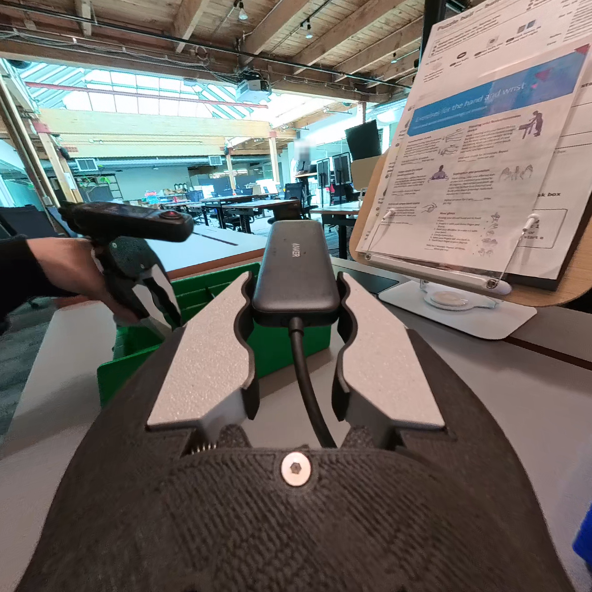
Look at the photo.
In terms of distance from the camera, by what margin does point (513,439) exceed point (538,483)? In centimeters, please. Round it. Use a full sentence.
The distance from the camera to point (513,439) exceeds that to point (538,483) by 3 centimetres.
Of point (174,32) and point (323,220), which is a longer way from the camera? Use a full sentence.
Looking at point (174,32) and point (323,220), the one further back is point (174,32).
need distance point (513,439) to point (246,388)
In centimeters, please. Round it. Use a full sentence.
As the crow flies, point (513,439) to point (246,388) is 29 centimetres.
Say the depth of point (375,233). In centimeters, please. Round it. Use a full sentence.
As far as I can tell, point (375,233) is 45 centimetres from the camera.
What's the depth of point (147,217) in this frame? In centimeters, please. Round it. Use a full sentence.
The range from the camera to point (147,217) is 26 centimetres.
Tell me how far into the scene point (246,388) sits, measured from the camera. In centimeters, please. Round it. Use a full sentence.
In this image, the depth of point (246,388) is roughly 7 centimetres.
